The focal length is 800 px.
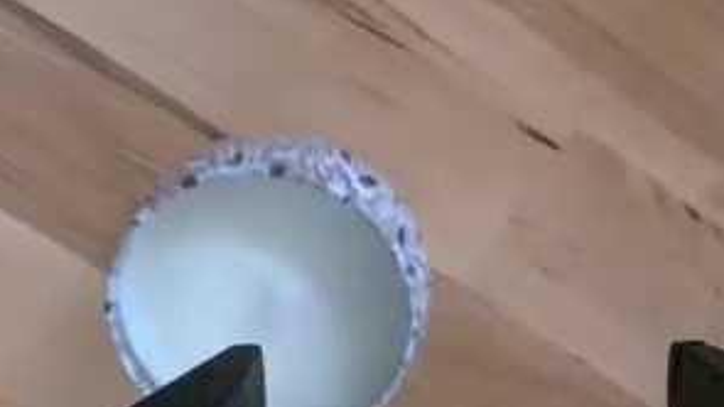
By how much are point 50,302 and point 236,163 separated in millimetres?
75

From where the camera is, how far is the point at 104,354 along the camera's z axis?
19.3cm

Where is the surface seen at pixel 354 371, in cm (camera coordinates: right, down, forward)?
(-0.1, 3.3, 15.4)

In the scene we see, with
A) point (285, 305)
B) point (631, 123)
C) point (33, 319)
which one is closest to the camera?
point (285, 305)

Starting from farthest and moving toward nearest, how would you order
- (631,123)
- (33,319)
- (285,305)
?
(33,319) → (631,123) → (285,305)

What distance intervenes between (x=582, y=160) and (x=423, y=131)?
36mm

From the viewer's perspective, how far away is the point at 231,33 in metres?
0.17

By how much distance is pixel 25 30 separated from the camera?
17.6 cm

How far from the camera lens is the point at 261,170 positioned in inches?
5.62

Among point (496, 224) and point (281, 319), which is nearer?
point (281, 319)

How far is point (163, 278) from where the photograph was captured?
5.91 inches

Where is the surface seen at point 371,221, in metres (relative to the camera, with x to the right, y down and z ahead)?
(0.002, 0.003, 0.143)

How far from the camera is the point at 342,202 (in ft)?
0.48

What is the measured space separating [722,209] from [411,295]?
7.8 cm

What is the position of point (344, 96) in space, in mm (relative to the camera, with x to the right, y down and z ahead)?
(-3, -23, 174)

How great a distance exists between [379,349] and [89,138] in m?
0.08

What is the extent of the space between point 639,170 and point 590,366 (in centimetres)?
4.8

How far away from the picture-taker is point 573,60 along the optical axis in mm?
169

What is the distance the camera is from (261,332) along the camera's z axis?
152 mm

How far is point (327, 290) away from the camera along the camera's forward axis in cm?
15.0

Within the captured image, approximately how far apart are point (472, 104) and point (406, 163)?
0.02 meters

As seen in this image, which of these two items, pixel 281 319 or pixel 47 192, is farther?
pixel 47 192
